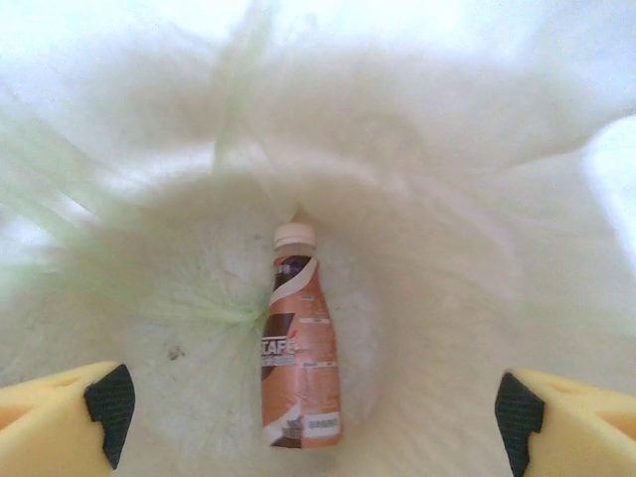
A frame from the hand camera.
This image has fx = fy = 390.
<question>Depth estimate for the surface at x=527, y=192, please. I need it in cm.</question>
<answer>The surface at x=527, y=192 lies at roughly 12 centimetres from the camera.</answer>
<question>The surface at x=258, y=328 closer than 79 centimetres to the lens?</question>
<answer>Yes.</answer>
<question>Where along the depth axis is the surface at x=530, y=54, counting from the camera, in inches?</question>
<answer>The surface at x=530, y=54 is at a depth of 4 inches.</answer>
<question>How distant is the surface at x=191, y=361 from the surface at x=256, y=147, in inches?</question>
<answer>The distance of the surface at x=256, y=147 from the surface at x=191, y=361 is about 8 inches.</answer>
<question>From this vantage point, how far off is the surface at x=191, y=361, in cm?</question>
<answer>Looking through the camera, the surface at x=191, y=361 is about 31 centimetres away.</answer>
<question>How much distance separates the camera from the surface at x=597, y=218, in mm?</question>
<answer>The distance between the lens and the surface at x=597, y=218 is 105 millimetres.</answer>
